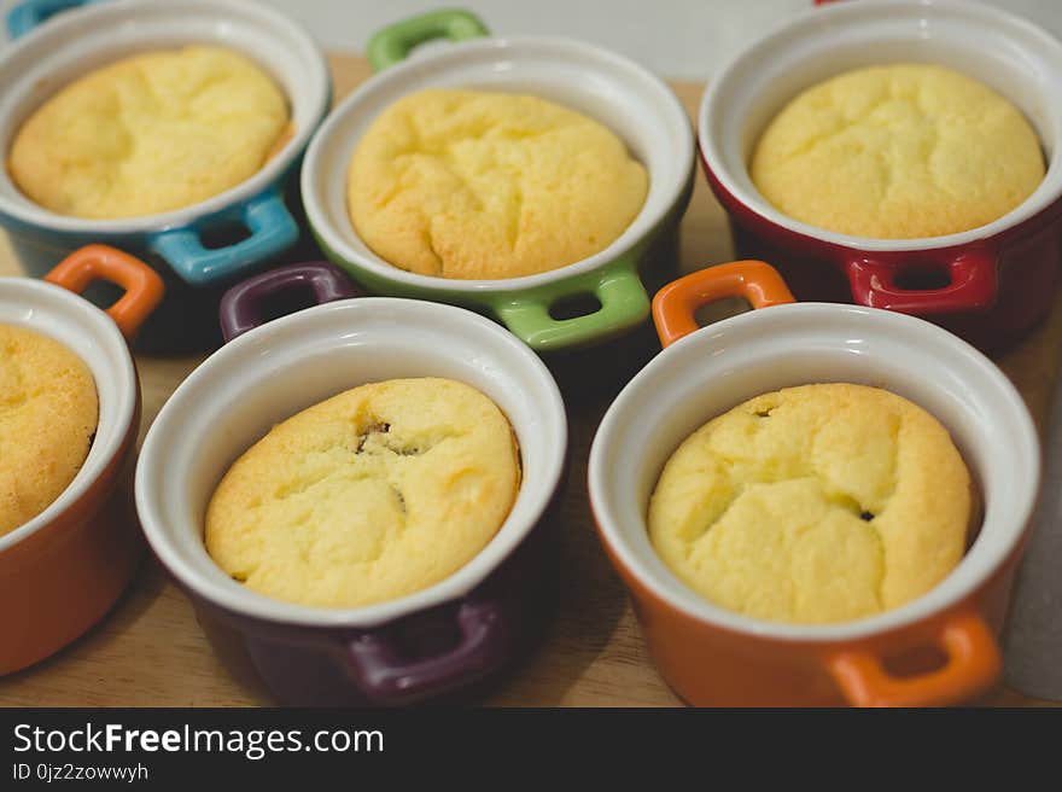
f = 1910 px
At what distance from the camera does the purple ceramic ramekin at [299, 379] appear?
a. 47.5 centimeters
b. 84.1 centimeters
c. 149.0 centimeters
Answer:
a
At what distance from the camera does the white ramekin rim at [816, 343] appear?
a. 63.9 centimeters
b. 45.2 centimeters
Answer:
b
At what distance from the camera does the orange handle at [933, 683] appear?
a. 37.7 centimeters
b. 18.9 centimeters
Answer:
a
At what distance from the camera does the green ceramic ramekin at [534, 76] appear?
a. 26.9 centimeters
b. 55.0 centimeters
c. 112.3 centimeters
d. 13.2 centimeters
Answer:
b
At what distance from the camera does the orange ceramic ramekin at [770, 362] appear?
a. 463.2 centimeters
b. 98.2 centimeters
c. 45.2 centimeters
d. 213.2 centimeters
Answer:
c
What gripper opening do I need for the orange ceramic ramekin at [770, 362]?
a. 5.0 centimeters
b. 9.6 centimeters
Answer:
b
